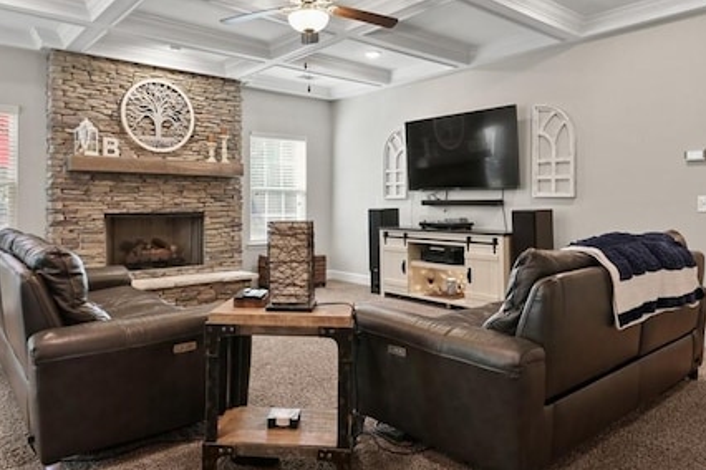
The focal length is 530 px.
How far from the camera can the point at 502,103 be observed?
541cm

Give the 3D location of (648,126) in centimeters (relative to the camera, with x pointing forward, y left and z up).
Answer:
(441, -244, 91)

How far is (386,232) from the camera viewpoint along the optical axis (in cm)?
611

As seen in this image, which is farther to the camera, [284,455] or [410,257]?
[410,257]

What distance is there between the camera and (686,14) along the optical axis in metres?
4.10

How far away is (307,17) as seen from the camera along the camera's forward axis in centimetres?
331

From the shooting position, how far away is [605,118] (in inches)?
183

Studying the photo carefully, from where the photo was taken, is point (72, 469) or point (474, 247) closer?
point (72, 469)

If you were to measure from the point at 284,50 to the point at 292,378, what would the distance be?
3.27 m

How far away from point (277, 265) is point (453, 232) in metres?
3.49

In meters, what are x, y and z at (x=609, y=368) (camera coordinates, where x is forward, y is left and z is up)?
(2.47, -1.14, -0.59)

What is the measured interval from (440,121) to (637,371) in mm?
3703

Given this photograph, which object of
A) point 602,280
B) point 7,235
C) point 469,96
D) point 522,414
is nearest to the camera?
point 522,414

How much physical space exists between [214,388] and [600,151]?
400 centimetres

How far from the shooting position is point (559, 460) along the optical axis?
2.36 metres

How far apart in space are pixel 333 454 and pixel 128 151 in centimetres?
438

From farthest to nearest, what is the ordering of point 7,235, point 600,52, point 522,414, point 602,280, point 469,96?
point 469,96 > point 600,52 > point 7,235 > point 602,280 > point 522,414

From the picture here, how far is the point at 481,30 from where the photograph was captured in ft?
16.2

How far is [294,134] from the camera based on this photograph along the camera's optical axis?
7103mm

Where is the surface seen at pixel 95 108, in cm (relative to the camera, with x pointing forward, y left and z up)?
(519, 263, 130)

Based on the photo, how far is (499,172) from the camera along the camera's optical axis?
17.5 feet

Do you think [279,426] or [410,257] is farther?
[410,257]

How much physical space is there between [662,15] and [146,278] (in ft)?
17.3
